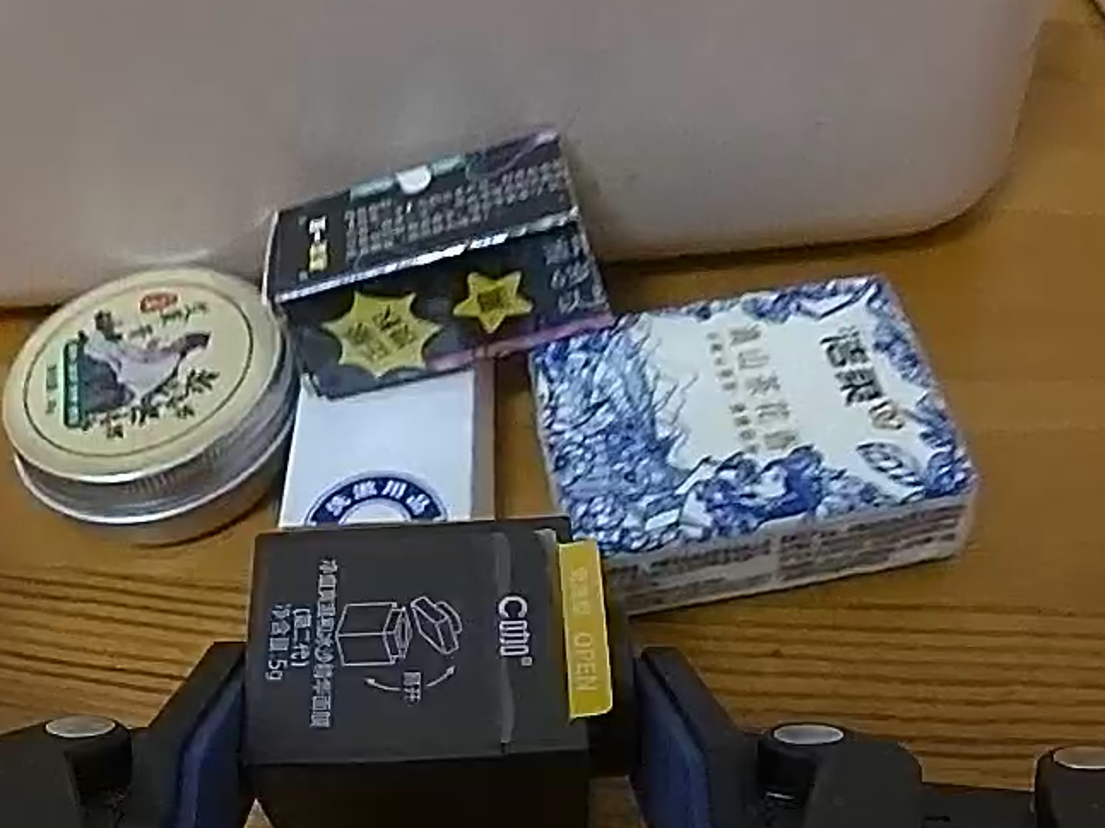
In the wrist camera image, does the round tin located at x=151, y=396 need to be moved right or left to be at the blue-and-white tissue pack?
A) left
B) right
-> B) right
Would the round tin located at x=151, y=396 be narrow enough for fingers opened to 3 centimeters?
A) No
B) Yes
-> A) No
